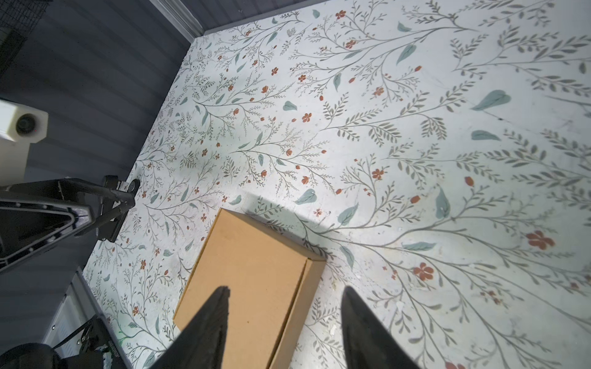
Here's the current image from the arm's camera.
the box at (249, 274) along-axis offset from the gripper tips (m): 0.106
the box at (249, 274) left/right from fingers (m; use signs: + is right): -0.038
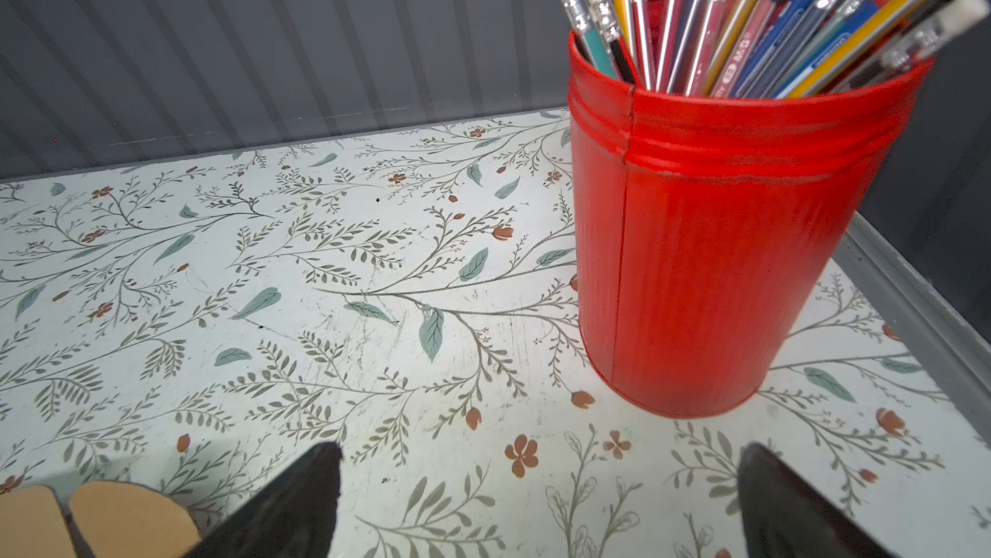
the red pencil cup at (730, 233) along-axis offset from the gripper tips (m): 0.047
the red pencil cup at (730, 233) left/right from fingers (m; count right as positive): 0.060
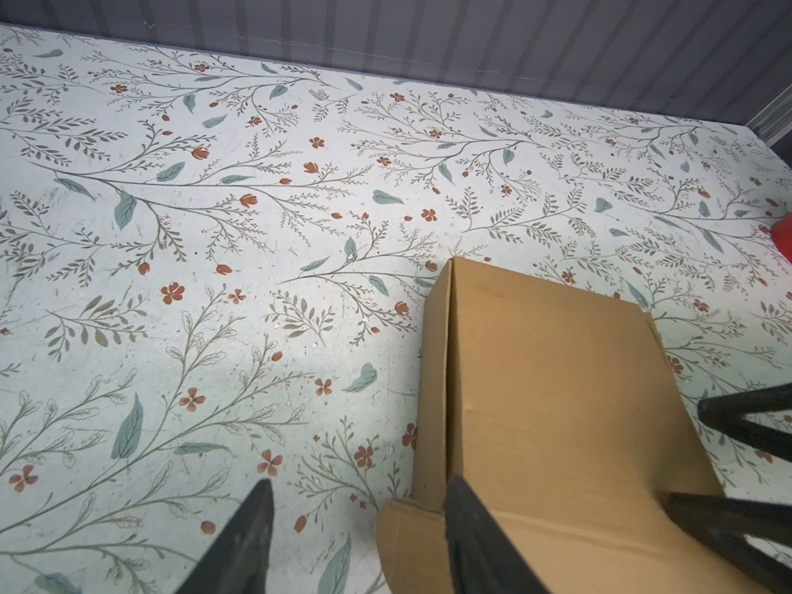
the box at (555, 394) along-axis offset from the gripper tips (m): 0.085
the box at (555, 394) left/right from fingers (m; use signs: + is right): 0.111
